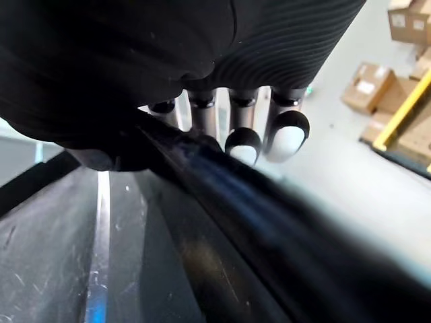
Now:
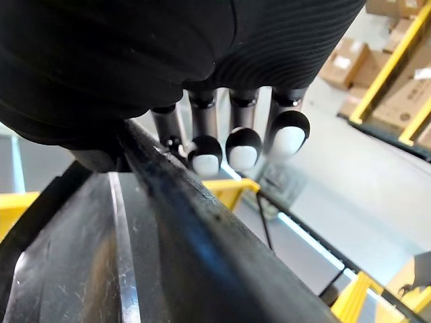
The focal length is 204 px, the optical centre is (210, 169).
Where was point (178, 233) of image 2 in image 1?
on the gripper
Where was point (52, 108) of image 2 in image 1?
on the gripper
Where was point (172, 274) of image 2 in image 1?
on the gripper
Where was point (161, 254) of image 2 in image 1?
on the gripper
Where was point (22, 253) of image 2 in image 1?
out of view
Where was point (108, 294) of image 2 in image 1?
on the gripper
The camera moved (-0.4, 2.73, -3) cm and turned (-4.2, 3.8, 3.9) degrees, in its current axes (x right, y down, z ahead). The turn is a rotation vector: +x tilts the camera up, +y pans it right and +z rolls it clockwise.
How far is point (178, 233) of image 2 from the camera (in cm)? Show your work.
In image 1: it moves with the camera, so can't triangulate
Depth by eye ≈ 6.2 cm
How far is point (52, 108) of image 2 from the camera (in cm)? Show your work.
In image 1: it moves with the camera, so can't triangulate
Depth by eye ≈ 5.6 cm
